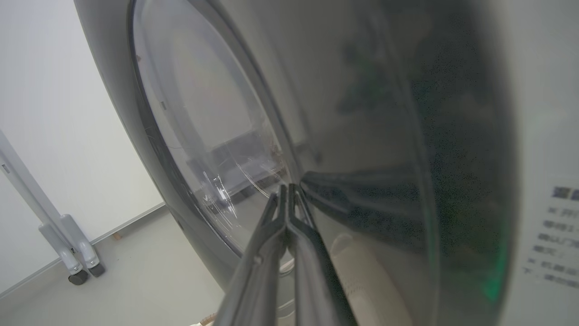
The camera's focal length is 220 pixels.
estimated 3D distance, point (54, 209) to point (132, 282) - 48 centimetres
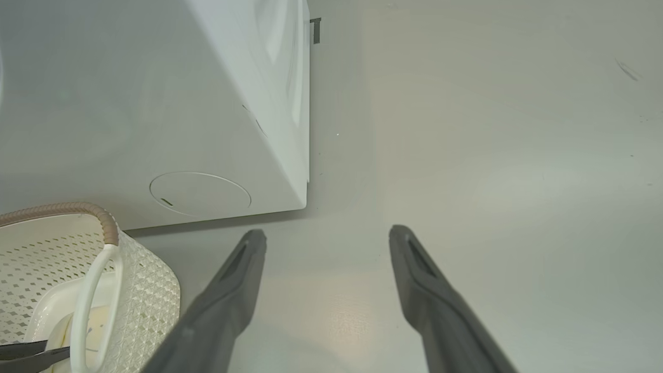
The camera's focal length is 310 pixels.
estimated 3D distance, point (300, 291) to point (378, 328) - 10 centimetres
